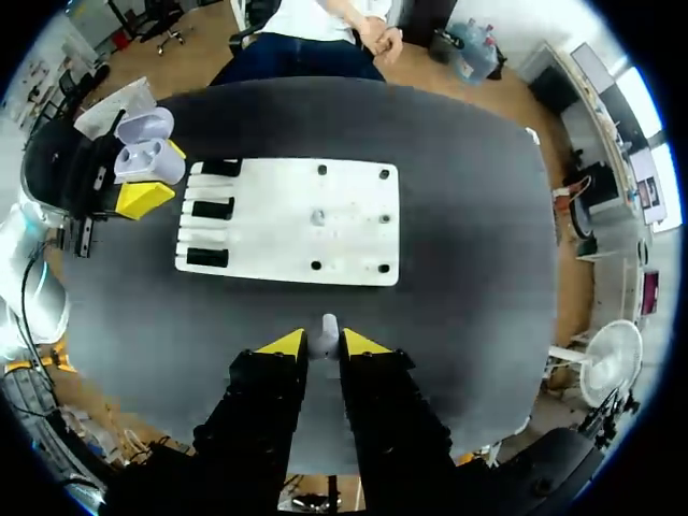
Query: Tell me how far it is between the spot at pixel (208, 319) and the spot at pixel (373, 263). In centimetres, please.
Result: 22.9 centimetres
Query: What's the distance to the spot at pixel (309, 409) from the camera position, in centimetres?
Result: 25.4 centimetres
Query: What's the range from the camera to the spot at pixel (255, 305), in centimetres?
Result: 26.7 centimetres
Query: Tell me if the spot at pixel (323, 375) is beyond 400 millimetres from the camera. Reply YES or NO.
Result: NO
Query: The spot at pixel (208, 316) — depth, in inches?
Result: 10.4 inches
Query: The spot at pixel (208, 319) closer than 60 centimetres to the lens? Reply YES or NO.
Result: YES
